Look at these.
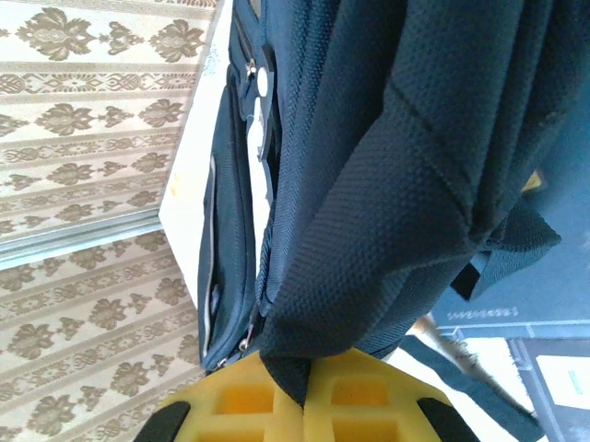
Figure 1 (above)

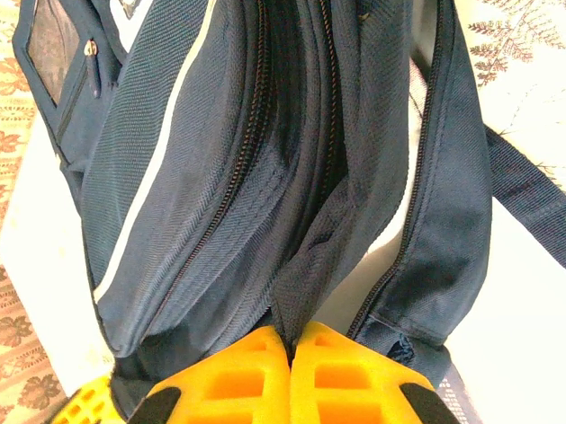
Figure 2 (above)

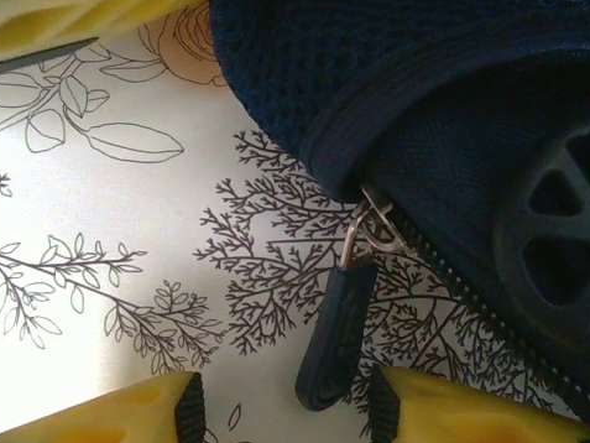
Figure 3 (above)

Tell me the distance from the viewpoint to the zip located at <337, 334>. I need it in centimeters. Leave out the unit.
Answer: 9.5
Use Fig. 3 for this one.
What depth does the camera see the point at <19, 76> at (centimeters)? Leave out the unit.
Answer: 10.1
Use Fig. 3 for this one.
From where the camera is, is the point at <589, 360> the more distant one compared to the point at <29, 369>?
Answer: No
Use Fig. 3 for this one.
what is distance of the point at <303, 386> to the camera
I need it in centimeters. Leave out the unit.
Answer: 9.5
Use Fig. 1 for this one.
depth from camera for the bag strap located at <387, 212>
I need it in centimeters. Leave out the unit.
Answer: 5.9
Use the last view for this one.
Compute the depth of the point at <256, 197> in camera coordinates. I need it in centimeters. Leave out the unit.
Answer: 10.1
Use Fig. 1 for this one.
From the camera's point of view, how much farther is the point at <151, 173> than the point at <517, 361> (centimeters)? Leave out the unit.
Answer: 49.5
